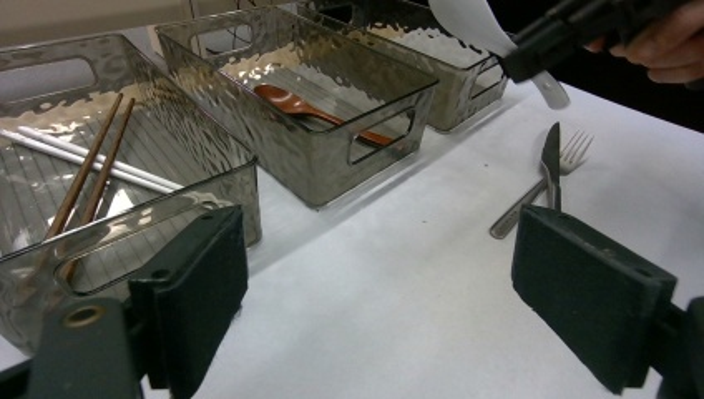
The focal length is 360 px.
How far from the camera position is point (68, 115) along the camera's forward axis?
0.361 metres

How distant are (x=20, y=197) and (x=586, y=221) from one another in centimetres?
47.5

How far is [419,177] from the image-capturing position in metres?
0.349

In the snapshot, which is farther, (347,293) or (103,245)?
(347,293)

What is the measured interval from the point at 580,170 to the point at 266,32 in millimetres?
406

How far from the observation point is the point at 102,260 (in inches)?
9.69

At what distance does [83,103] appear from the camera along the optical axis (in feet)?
1.198

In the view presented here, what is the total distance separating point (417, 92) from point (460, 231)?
124 millimetres

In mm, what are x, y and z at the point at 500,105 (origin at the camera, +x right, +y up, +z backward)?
(195, 123, -470)

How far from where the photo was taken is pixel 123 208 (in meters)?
0.283

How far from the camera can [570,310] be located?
0.075 meters

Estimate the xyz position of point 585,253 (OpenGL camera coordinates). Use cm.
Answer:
(4.6, -1.0, -7.0)

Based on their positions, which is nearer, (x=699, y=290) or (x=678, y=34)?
(x=678, y=34)

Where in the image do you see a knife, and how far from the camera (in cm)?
(550, 157), 37.4 cm

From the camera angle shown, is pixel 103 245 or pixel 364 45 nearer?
pixel 103 245

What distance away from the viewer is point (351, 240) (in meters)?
0.284

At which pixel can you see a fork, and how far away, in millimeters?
[573, 150], 403 millimeters

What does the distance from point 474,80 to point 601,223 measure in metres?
0.187

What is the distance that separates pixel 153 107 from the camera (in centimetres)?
36.5
